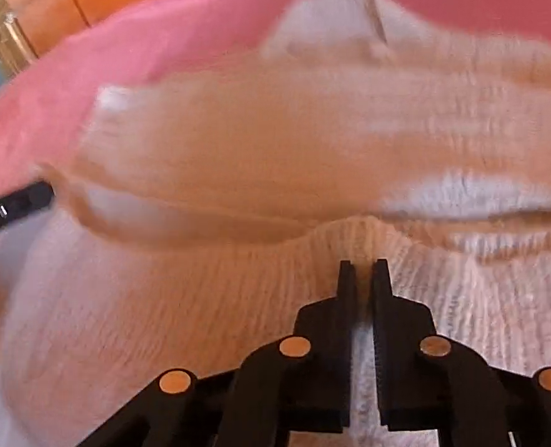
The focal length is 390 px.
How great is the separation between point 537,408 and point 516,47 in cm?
21.9

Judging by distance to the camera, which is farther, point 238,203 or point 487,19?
point 487,19

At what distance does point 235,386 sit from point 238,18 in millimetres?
443

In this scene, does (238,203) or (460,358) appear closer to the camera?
(460,358)

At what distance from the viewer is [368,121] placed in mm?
200

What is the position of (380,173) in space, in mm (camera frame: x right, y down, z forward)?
(49, -23, 176)

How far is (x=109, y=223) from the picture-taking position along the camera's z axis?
0.222m

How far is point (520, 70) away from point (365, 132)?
105 millimetres

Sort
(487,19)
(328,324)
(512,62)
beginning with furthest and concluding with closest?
1. (487,19)
2. (512,62)
3. (328,324)

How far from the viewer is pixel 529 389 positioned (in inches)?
2.46

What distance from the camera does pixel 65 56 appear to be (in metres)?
0.611

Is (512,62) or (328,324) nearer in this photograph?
(328,324)

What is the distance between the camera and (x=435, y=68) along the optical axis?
205 millimetres

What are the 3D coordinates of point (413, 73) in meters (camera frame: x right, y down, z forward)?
(0.081, -0.090, 0.208)

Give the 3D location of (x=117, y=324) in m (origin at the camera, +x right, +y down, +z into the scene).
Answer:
(-0.079, 0.050, 0.174)

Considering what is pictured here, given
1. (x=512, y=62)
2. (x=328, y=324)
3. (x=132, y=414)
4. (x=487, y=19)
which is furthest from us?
(x=487, y=19)

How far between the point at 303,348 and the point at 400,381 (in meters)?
0.022

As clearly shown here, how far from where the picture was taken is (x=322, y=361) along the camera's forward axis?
8.1 cm

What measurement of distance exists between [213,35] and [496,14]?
12.18 inches

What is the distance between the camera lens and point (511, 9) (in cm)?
27.3

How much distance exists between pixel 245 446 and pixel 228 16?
47.6cm

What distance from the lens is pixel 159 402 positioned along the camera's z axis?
7.0 cm

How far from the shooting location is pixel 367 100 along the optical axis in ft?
0.686
